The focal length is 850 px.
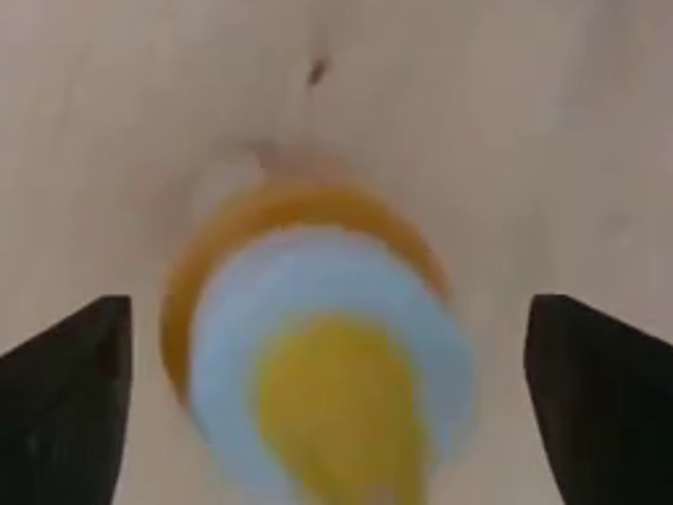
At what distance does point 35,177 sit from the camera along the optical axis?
0.166 metres

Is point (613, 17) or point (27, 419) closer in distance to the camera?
point (27, 419)

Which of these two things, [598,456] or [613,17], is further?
[613,17]

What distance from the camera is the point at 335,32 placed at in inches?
6.73

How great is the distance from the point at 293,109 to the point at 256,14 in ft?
0.067

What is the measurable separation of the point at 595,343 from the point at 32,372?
2.29 inches

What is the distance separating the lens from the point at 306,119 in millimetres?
173

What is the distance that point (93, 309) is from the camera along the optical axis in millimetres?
97

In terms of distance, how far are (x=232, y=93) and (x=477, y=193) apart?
0.180 feet

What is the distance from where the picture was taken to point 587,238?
18.8 centimetres

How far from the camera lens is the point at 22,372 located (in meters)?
0.079

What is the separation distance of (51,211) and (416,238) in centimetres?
7.5

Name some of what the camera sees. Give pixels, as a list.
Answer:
- orange bottle [316,351]

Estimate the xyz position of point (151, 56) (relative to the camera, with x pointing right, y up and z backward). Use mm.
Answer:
(-37, 39, -165)

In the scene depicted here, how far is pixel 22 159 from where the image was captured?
16.5 cm

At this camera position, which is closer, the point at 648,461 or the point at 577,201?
the point at 648,461

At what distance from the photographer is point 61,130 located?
0.542 ft

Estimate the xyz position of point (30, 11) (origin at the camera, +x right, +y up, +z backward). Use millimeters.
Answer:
(-61, 48, -160)
